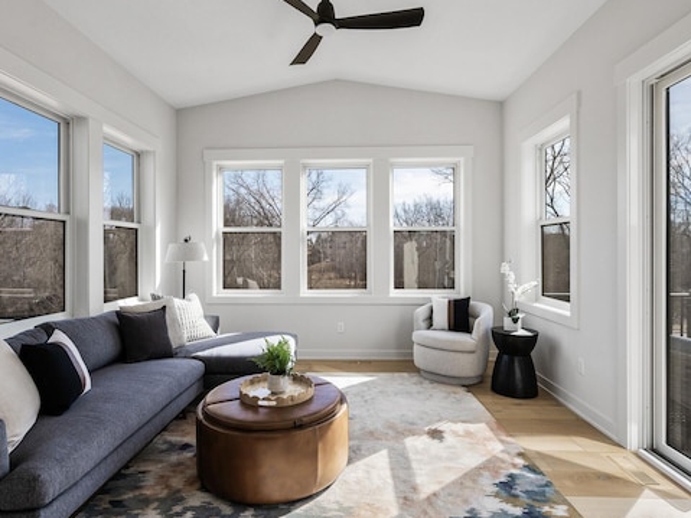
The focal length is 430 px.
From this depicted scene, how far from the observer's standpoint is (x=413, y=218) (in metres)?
5.00

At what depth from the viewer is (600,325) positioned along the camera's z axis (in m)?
3.09

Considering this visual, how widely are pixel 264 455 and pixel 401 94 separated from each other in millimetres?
4044

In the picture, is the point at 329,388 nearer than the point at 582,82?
Yes

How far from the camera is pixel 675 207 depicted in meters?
2.56

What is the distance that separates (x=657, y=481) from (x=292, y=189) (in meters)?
3.93

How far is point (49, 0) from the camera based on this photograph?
2.81 meters

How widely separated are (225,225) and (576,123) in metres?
3.65

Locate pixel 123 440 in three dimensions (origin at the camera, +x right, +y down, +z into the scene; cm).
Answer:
(-112, 91, 215)

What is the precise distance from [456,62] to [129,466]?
4.10 meters

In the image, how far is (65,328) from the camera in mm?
2779

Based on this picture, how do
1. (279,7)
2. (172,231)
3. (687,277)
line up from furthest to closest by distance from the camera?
(172,231) > (279,7) > (687,277)

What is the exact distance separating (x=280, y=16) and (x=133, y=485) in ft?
10.9

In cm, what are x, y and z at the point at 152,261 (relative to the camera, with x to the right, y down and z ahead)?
(-199, 3, 440)

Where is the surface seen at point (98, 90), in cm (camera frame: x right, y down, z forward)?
(-200, -137, 346)

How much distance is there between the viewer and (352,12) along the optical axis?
11.0 feet

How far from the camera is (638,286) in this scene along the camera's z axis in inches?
108

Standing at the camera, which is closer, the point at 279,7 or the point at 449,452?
the point at 449,452

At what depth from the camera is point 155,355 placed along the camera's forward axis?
127 inches

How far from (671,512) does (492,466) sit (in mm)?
808

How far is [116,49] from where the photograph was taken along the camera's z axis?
352cm

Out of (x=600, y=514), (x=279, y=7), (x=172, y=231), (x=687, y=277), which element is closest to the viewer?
(x=600, y=514)
